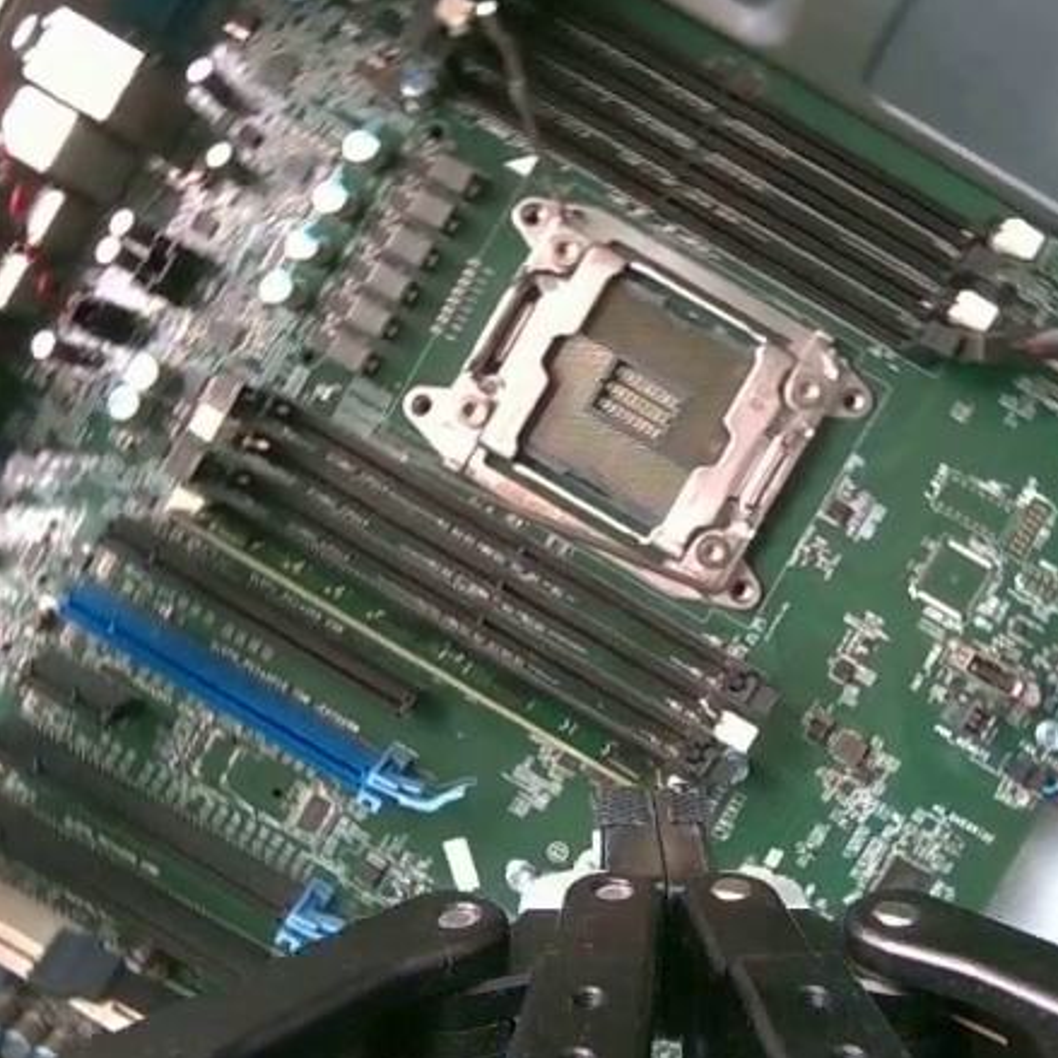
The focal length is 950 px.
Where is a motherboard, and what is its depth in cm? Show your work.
Pixel: (497, 451)
Opposite edges: (32, 322), (998, 880)
Size in pixels = √((998 − 32)² + (880 − 322)²) = 1116 px
Real size ≈ 29.0 cm
Distance = focal length × real size ÷ size in pixels = 950 × 29.0 ÷ 1116 = 24.7 cm
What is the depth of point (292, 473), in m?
0.243
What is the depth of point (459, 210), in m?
0.242
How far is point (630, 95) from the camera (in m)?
0.239
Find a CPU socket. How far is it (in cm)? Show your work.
Pixel: (637, 403)
Opposite edges: (493, 319), (783, 487)
Size in pixels = √((783 − 493)² + (487 − 319)²) = 335 px
Real size ≈ 8.4 cm
Distance = focal length × real size ÷ size in pixels = 950 × 8.4 ÷ 335 = 23.8 cm
